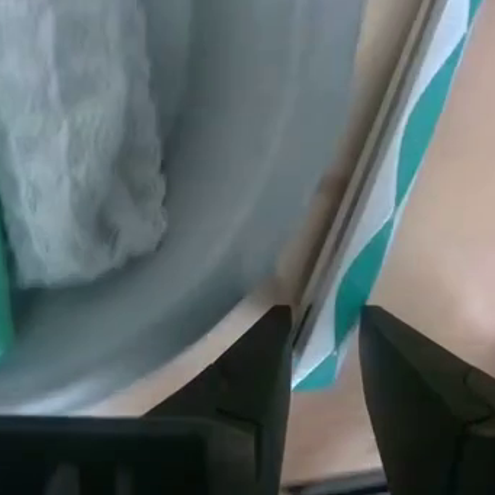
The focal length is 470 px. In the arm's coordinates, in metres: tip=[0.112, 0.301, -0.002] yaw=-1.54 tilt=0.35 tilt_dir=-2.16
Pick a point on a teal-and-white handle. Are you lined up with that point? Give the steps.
Teal-and-white handle: at (372, 250)
Where the gripper would land: (321, 313)
Error right in the image ≈ 0.011 m
Error up in the image ≈ 0.015 m
Image right, in the arm's axes = (cos(yaw), sin(yaw)) = (cos(-1.54), sin(-1.54)) = (0.031, -1.000)
Image up, in the arm's axes = (-sin(yaw), cos(yaw)) = (1.000, 0.031)
Move = error right * image right + error up * image up = 0.011 * (0.031, -1.000) + 0.015 * (1.000, 0.031) = (0.015, -0.011) m
Target = tip + move = (0.112, 0.301) + (0.015, -0.011) = (0.127, 0.290) m
Distance to move = sqrt(0.015^2 + (-0.011)^2) = 0.019 m
Lined up (within 0.02 m)? 0.019 < 0.02, so yes
